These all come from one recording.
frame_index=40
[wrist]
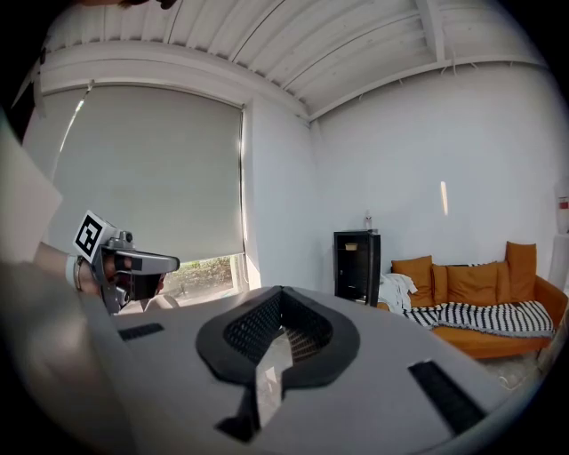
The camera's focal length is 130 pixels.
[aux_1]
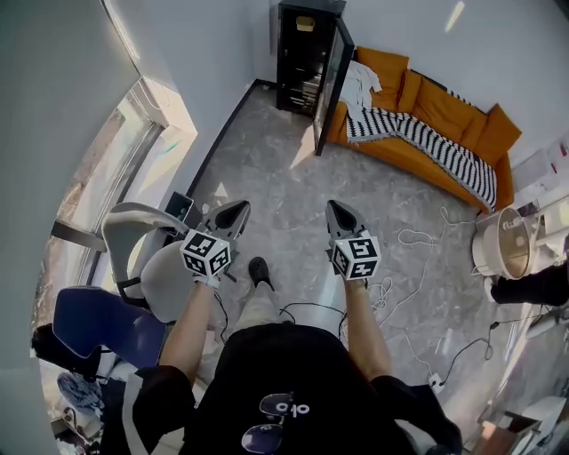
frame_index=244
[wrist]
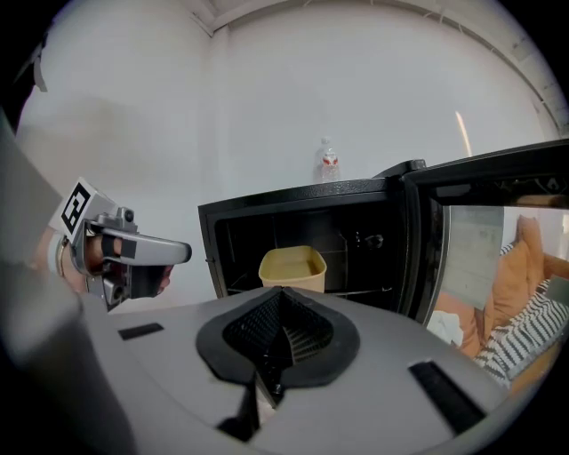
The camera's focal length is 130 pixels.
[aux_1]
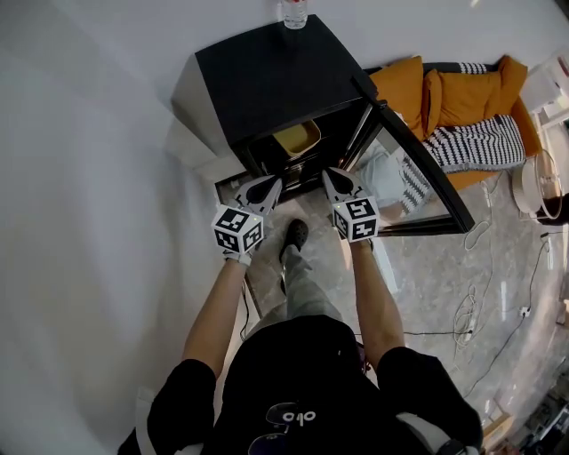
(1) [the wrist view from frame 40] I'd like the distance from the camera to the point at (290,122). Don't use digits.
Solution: One hundred fifty-three centimetres
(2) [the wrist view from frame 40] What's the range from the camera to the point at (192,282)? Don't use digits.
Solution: One hundred fifteen centimetres
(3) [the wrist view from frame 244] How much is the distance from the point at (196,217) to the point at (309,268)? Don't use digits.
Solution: Fifty-seven centimetres
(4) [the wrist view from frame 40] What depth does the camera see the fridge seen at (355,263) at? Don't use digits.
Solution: One hundred twenty-seven centimetres
